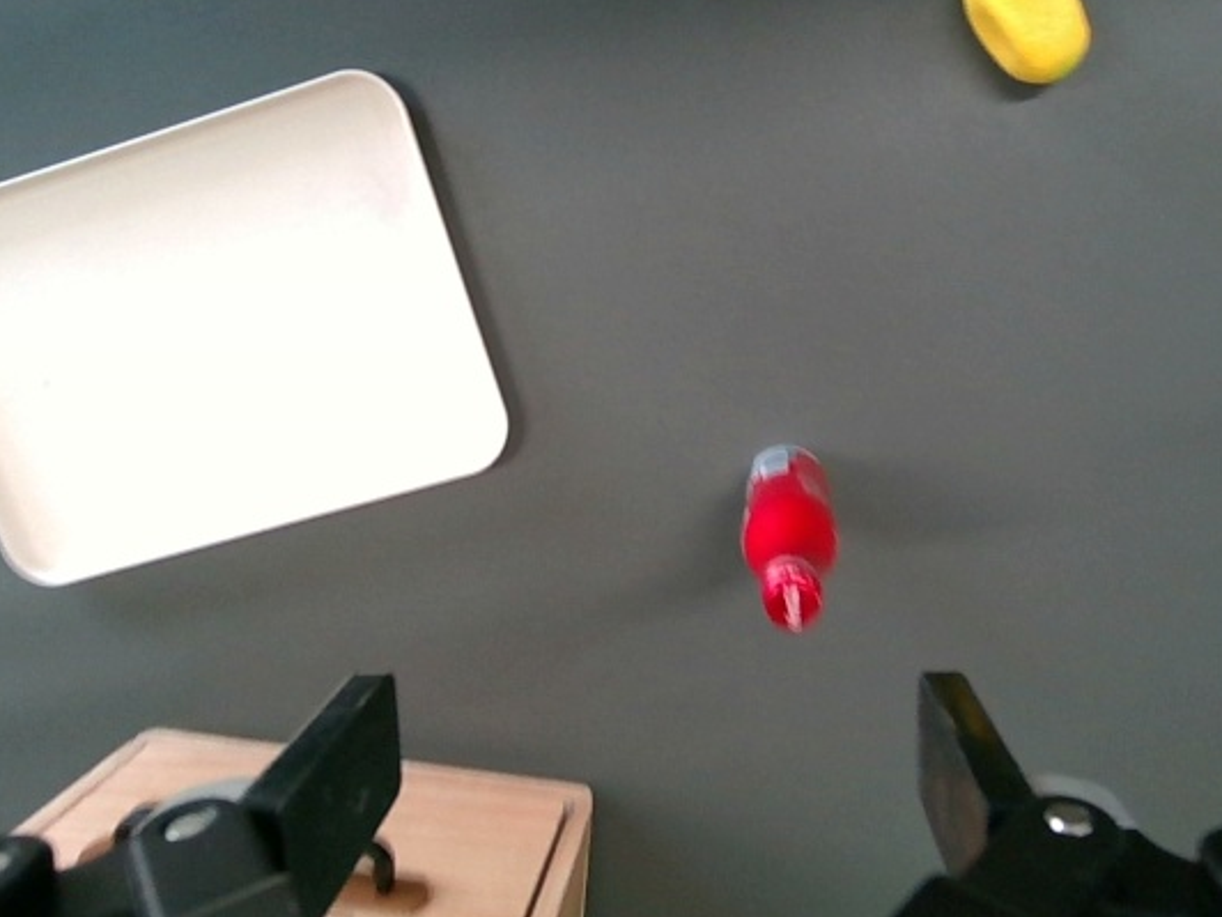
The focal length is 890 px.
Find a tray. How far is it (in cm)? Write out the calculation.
Pixel: (221, 343)
Endpoints: (137, 141), (264, 529)
Apparent size = sqrt((264 - 137)^2 + (529 - 141)^2) = 408 px
Actual size: about 26.3 cm
Depth = focal length * actual size / apparent size = 890 * 26.3 / 408 = 57.4 cm
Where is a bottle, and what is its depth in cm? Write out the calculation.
Pixel: (789, 532)
Endpoints: (743, 538), (837, 538)
Apparent size = 837 - 743 = 94 px
Actual size: about 4.9 cm
Depth = focal length * actual size / apparent size = 890 * 4.9 / 94 = 46.4 cm
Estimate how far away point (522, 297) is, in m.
0.563
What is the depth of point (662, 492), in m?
0.581
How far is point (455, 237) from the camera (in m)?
0.558
